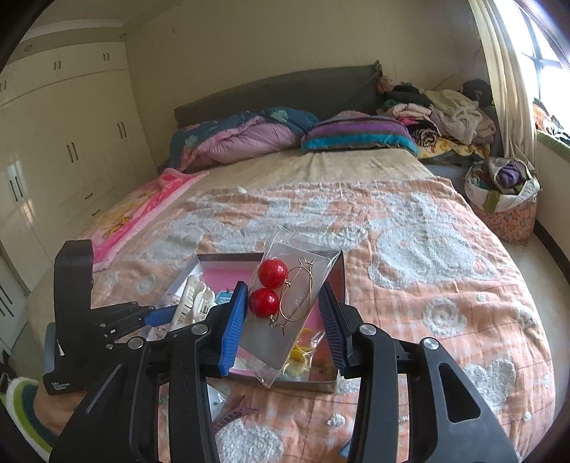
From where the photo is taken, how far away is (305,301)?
11.8 cm

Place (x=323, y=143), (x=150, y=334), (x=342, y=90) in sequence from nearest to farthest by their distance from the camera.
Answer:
1. (x=150, y=334)
2. (x=323, y=143)
3. (x=342, y=90)

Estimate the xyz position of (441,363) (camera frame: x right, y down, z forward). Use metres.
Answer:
(0.054, 0.045, 0.050)

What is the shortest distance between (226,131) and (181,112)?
1.298m

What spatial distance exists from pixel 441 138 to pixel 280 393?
5.401 ft

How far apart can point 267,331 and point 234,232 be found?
439 millimetres

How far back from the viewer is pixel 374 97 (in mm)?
1509

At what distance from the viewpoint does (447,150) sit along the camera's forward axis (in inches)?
43.36

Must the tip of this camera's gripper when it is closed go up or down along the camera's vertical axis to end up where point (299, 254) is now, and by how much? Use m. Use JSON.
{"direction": "up", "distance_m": 0.024}

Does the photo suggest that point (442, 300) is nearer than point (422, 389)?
No

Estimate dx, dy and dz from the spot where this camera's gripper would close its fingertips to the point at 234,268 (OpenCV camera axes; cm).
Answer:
(-9.7, 3.2, 29.3)

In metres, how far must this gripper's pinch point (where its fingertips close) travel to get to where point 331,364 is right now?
0.166

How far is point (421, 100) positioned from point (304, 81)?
102.7 cm

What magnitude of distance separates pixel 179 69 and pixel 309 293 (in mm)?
2848

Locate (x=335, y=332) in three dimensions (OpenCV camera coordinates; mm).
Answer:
(21, 41, 82)

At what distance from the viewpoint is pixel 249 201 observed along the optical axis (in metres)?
0.687

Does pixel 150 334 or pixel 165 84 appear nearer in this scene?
pixel 150 334

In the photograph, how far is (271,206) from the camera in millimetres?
637

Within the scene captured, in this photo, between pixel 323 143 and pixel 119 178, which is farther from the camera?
pixel 119 178

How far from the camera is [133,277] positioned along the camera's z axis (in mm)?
462

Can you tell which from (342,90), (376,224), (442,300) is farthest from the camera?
(342,90)

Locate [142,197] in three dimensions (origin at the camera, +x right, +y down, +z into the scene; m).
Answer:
(-0.891, -0.229, 1.167)

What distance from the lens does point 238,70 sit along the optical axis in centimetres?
177.4

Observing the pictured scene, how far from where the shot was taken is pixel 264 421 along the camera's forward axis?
183 millimetres

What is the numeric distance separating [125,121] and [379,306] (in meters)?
3.122

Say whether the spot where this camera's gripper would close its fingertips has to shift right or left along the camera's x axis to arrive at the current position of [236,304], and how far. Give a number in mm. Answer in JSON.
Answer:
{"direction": "left", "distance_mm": 24}

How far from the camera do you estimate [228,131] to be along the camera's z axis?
1231 millimetres
